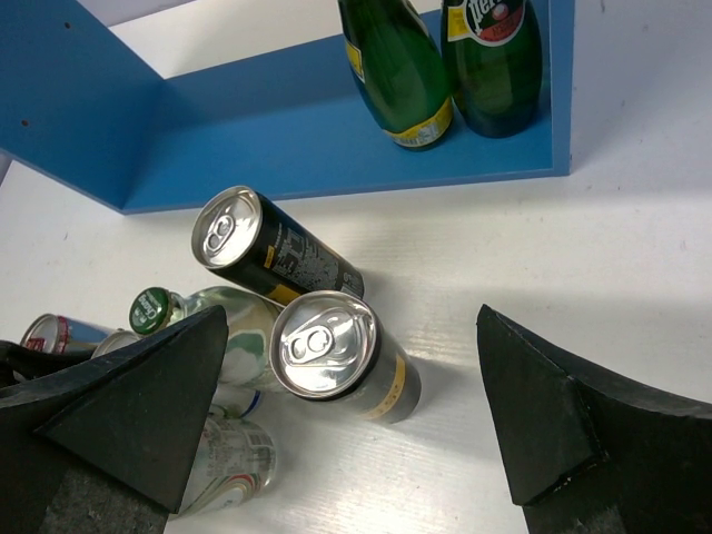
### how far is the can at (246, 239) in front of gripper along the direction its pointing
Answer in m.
0.092 meters

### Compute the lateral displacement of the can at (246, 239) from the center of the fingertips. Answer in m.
0.064 meters to the left

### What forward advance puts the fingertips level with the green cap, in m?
0.050 meters

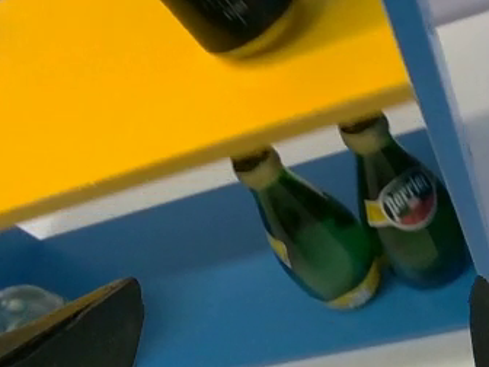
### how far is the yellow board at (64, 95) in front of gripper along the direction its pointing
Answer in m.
0.167 meters

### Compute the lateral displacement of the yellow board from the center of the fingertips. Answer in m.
0.136 meters to the left

